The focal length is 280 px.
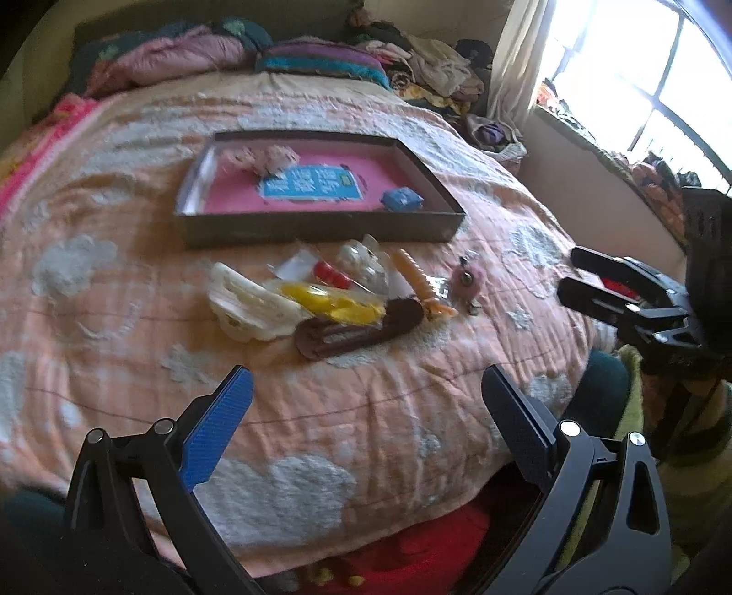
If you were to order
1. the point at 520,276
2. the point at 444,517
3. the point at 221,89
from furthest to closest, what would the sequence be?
the point at 221,89, the point at 520,276, the point at 444,517

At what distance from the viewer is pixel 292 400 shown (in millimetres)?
177

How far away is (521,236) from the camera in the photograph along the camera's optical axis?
39.8 centimetres

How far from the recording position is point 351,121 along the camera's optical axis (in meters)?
0.560

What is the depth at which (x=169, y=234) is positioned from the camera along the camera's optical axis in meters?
0.228

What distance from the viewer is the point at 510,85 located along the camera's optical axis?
1.330 metres

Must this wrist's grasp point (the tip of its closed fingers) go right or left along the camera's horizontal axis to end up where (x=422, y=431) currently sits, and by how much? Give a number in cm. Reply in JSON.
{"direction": "right", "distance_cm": 4.3}

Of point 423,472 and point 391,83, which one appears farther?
point 391,83

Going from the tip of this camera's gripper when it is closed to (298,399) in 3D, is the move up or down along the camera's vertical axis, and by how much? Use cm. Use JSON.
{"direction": "down", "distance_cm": 3.9}

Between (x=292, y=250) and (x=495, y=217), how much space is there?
0.325 meters

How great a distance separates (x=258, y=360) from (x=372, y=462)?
0.109m

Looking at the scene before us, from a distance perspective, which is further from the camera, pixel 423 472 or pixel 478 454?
pixel 478 454

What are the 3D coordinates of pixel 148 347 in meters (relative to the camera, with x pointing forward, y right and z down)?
(0.162, -0.162, 0.042)

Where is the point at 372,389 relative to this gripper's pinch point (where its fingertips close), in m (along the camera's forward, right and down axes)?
(0.068, 0.005, 0.037)

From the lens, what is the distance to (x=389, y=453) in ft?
0.586

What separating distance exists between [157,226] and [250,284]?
15.2 centimetres

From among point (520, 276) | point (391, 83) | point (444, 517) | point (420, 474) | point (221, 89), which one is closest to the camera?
point (420, 474)

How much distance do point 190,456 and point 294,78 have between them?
1.207 meters

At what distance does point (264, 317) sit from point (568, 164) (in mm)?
1886

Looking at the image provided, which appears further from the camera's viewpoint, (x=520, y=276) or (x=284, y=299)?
(x=520, y=276)

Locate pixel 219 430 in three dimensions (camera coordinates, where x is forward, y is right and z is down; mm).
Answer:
(77, -49, 47)

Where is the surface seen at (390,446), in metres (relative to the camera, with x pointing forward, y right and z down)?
(0.180, 0.018, 0.111)

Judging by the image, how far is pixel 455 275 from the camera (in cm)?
27.1

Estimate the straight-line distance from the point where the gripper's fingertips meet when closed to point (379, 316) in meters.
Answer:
0.072

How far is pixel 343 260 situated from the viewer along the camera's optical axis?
0.242 m

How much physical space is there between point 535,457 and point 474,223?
0.354m

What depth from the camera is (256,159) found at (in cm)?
28.7
